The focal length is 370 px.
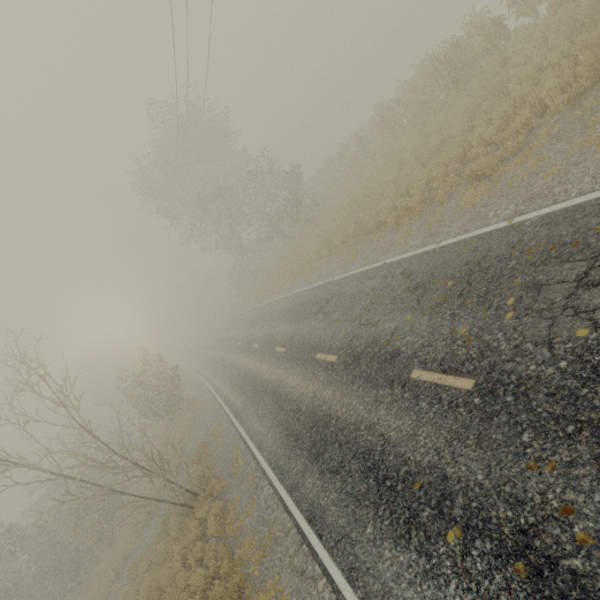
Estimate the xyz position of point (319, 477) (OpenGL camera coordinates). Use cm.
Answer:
(40, -381, -771)

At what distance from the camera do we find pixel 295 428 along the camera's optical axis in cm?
1003

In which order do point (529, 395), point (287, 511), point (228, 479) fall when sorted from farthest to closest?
1. point (228, 479)
2. point (287, 511)
3. point (529, 395)

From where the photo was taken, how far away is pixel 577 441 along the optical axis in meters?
4.06

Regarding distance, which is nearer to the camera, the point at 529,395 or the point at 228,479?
the point at 529,395

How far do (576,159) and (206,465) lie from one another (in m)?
15.7

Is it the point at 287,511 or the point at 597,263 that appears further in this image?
the point at 287,511

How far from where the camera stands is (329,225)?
22859mm

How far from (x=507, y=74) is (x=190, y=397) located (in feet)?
95.2

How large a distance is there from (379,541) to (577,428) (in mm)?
3148

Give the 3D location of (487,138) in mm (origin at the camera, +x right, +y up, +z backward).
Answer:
(5253, 4511, -11063)

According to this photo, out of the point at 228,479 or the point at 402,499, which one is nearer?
the point at 402,499

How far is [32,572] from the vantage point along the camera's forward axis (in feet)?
69.4

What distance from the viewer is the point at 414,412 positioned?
6429 millimetres

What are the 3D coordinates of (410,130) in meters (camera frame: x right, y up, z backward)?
(5.34, 8.23, -18.97)

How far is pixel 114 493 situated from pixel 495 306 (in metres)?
12.7

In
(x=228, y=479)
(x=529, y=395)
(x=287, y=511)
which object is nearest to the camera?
(x=529, y=395)

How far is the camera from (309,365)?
1185 cm

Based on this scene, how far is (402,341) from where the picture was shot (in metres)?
8.12

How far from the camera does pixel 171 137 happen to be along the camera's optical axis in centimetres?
2899

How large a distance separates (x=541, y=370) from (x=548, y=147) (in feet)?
19.5

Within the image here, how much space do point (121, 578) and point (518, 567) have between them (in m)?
21.1
